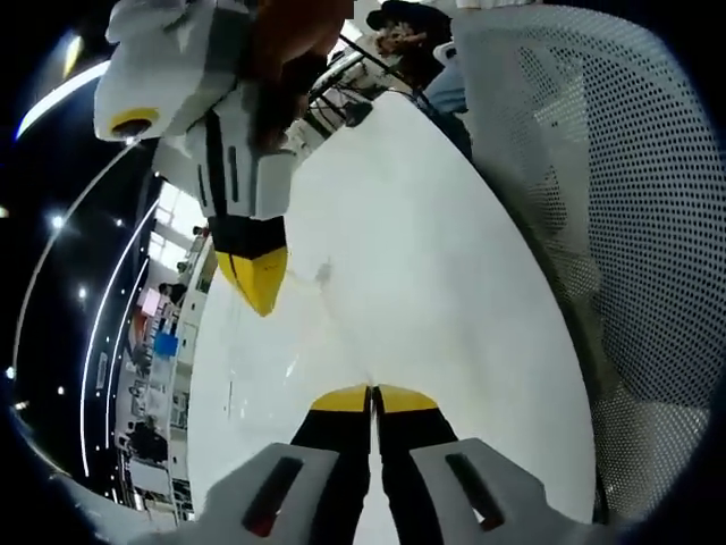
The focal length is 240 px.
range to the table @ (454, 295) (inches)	7.9
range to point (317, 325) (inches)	12.4
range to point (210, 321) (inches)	31.6
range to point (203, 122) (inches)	3.6
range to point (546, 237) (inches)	6.4
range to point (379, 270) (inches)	10.9
